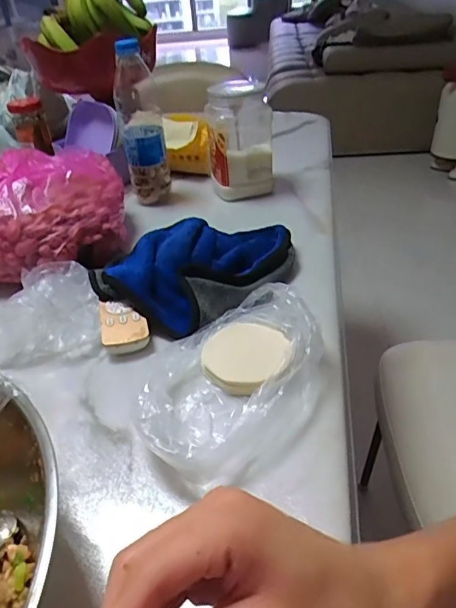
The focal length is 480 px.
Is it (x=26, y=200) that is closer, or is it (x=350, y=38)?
(x=26, y=200)

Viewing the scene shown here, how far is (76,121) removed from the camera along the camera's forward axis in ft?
2.645

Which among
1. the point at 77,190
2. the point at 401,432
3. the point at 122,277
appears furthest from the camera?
the point at 401,432

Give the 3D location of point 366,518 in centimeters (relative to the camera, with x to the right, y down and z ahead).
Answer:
(34.2, 53.1, 118.0)

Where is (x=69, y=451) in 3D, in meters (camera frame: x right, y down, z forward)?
(-0.130, 0.121, 0.389)

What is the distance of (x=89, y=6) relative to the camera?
0.758m

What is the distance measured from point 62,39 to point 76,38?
0.085 m

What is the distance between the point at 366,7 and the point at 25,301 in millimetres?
2274

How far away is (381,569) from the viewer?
0.228 metres

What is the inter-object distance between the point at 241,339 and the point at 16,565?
0.249m

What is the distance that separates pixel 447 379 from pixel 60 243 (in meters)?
0.698

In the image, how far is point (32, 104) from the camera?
0.901 m

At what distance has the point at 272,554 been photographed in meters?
0.197

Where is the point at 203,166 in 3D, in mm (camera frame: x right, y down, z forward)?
(-40, -229, 792)

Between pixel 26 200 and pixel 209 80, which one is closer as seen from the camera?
pixel 26 200

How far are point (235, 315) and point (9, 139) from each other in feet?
2.460

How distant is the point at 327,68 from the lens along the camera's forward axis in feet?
6.685

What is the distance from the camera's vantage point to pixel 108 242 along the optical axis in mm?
582

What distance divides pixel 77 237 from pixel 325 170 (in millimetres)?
441

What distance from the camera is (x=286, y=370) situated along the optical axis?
41.0 cm

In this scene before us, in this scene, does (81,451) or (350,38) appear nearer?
(81,451)

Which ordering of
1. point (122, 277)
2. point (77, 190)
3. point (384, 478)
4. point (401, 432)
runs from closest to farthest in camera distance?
point (122, 277), point (77, 190), point (401, 432), point (384, 478)

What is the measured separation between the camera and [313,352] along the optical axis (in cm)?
43.5
